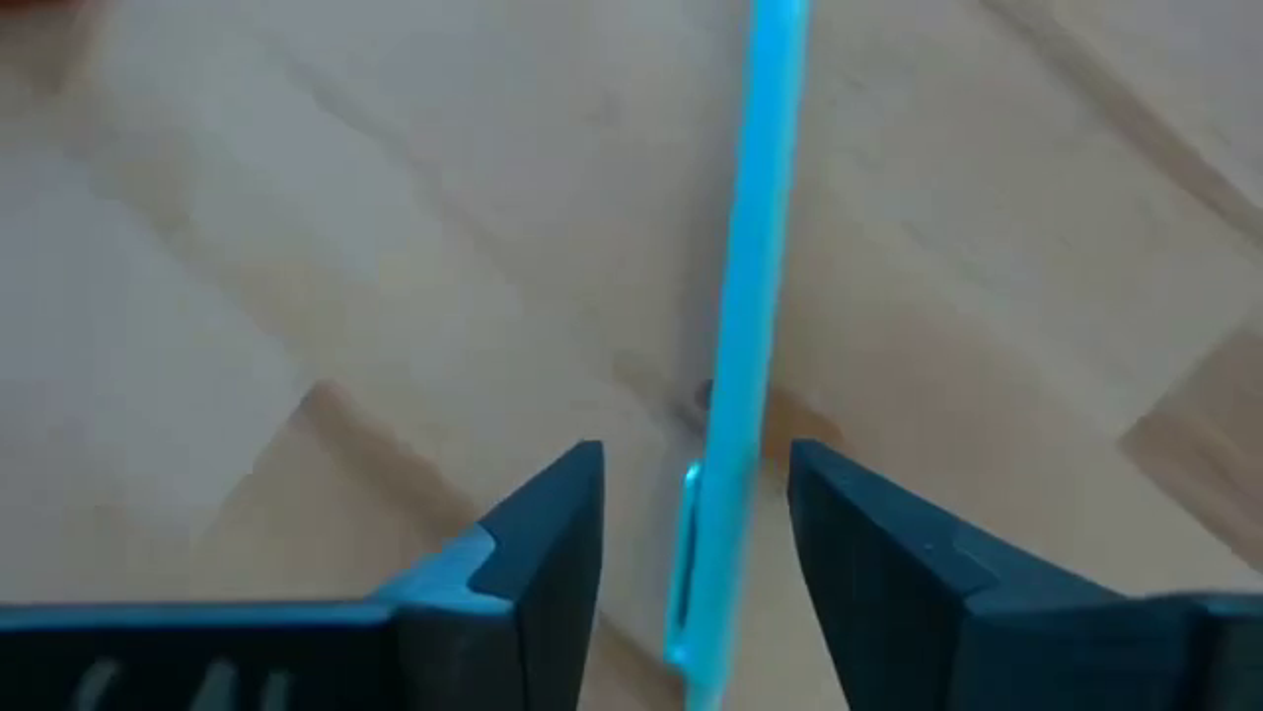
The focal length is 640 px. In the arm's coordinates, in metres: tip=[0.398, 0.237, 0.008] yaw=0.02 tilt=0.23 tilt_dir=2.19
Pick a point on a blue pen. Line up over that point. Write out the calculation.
Blue pen: at (746, 297)
Where the gripper would land: (705, 463)
Offset right in the image ~ 0.007 m
Offset up in the image ~ 0.028 m
Image right, in the arm's axes = (cos(yaw), sin(yaw)) = (cos(0.02), sin(0.02)) = (1.000, 0.020)
Image up, in the arm's axes = (-sin(yaw), cos(yaw)) = (-0.020, 1.000)
Move = offset right * image right + offset up * image up = 0.007 * (1.000, 0.020) + 0.028 * (-0.020, 1.000) = (0.006, 0.028) m
Target = tip + move = (0.398, 0.237) + (0.006, 0.028) = (0.404, 0.265) m
Distance to move = sqrt(0.006**2 + 0.028**2) = 0.029 m
Already lined up (within 0.02 m)? 0.029 >= 0.02, so no
